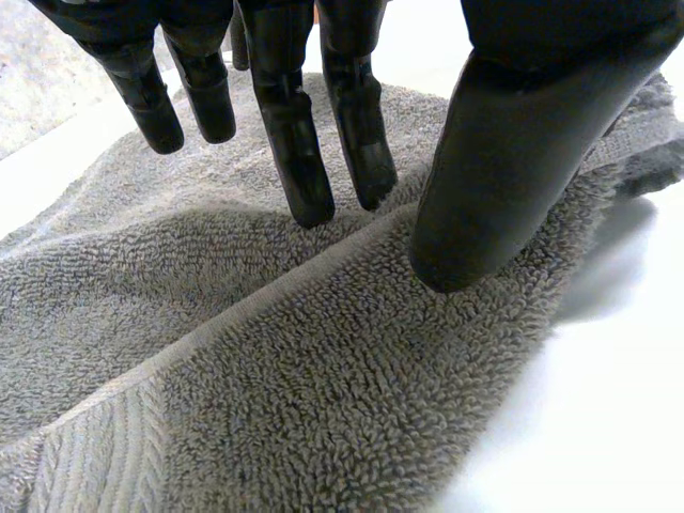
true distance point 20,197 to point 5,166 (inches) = 9.5
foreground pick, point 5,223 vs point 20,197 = point 5,223
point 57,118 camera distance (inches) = 29.0
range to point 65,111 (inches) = 29.5
